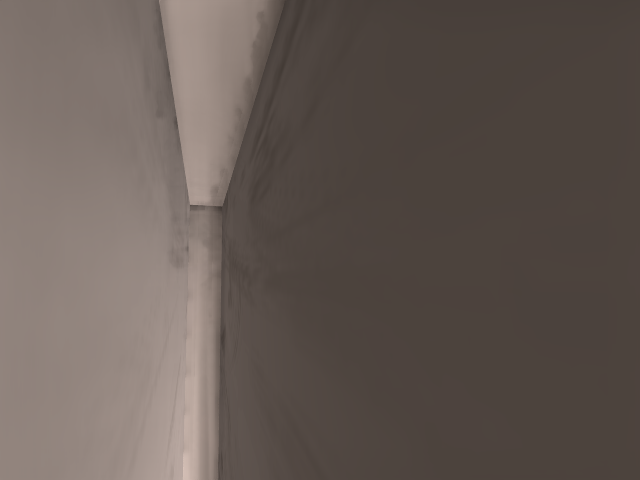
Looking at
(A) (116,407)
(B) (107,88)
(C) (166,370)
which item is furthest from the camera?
(C) (166,370)

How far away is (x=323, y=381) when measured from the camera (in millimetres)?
275

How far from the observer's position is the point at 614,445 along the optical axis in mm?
82

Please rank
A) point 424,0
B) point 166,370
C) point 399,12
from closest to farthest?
point 424,0 → point 399,12 → point 166,370

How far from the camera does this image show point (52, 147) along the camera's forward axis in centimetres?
13.8

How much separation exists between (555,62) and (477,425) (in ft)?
0.41

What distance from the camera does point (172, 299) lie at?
2.459ft

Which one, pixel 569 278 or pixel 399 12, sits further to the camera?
pixel 399 12

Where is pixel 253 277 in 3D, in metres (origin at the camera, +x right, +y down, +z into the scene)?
(-0.133, 0.075, 0.653)

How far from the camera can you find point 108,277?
0.23 metres

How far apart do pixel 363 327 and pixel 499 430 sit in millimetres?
103

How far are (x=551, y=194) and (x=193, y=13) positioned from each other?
53.2 cm

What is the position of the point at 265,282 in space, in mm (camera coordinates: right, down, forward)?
(-89, 69, 531)

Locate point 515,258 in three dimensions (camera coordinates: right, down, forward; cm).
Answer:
(6.6, 0.6, 10.9)

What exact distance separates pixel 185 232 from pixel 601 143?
1332 millimetres

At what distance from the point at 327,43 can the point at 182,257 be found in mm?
981

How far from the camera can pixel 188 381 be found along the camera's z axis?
158.6cm

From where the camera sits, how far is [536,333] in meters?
0.10

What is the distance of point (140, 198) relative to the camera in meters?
0.34

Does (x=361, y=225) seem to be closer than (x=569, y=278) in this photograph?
No

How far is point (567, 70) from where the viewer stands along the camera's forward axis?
95mm

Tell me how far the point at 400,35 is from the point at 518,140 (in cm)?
10.5

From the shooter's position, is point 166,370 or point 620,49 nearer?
point 620,49
